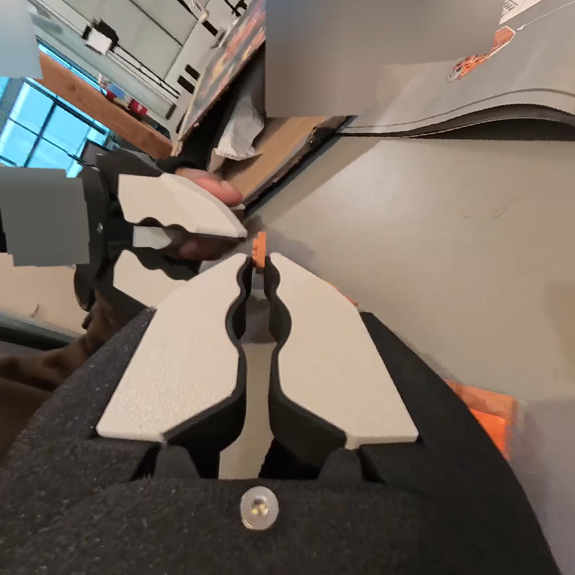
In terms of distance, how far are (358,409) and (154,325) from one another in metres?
0.055

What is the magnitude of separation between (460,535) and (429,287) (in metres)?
0.126

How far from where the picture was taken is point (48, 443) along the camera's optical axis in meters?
0.058

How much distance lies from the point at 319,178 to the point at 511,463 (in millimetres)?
223

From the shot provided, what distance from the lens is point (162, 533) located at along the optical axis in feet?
0.153

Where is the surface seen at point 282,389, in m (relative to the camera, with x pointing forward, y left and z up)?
(0.074, 0.002, -0.022)

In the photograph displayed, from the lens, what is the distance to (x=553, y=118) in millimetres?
139

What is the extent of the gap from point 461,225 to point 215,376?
0.143m

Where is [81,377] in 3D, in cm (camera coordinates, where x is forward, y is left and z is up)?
(7.1, 4.7, -2.0)

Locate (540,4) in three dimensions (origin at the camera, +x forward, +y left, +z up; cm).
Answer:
(16.4, -11.9, 13.5)

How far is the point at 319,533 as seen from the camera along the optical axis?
0.049m

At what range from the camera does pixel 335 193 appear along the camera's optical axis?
0.251m

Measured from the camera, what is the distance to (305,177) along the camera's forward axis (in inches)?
11.61

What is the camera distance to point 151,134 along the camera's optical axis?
98.11 inches

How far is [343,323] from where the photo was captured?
0.308ft

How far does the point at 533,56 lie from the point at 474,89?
2.7 centimetres

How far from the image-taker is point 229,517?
4.9cm
